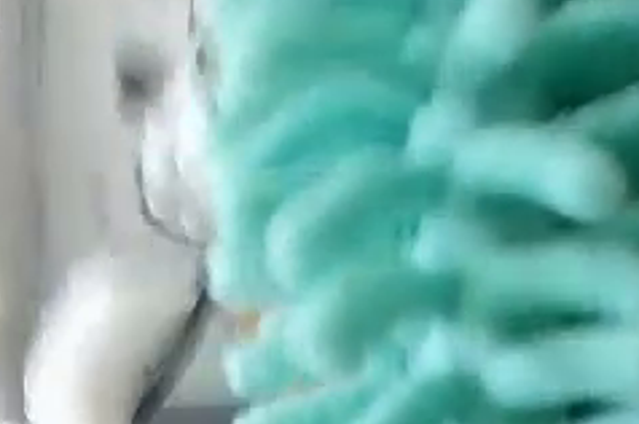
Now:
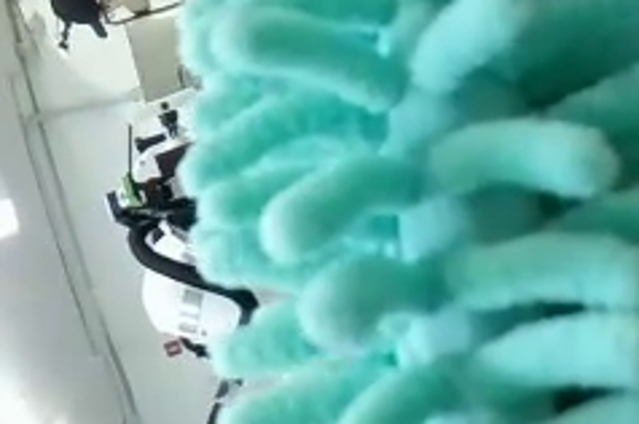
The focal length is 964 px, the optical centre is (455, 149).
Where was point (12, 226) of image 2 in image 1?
out of view
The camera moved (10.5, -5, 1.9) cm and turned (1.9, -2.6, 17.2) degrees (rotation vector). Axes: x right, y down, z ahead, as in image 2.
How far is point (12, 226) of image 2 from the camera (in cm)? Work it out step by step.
Same point in image 1: out of view, so can't triangulate
Depth ≈ 464.2 cm
